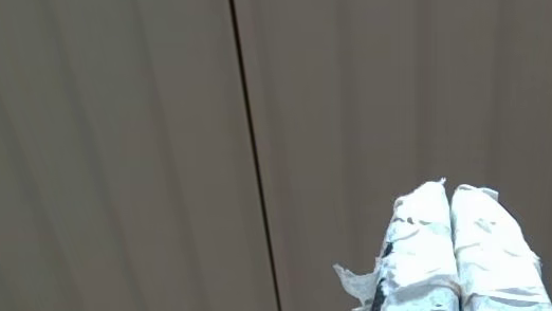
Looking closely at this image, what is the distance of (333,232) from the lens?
1.540 feet

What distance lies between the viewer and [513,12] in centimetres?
38.5

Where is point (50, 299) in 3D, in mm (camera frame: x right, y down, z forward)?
(-160, 105, 517)

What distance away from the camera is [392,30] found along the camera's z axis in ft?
1.298

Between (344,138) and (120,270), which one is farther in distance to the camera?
(120,270)

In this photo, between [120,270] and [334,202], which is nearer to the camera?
[334,202]

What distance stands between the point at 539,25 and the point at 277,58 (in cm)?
15.1

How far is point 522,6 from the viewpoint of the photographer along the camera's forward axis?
0.383 meters

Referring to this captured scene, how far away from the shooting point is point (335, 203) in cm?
45.7

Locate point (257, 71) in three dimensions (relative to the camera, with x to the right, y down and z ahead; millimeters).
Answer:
(-9, -47, 414)

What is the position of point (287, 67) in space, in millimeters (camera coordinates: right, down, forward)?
(8, -50, 411)

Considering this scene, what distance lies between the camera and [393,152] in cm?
43.5

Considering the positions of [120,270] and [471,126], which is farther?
[120,270]

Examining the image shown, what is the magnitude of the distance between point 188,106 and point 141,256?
0.405ft

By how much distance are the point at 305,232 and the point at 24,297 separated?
0.209m

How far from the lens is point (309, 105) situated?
423 millimetres

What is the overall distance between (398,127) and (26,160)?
0.229 m

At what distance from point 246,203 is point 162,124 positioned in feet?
0.241

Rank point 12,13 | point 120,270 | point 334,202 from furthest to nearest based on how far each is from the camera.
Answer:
point 120,270, point 334,202, point 12,13

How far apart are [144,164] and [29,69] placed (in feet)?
0.268

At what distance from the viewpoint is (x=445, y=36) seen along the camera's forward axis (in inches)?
15.56

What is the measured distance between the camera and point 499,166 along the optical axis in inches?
17.12

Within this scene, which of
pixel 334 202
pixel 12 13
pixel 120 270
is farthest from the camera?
pixel 120 270
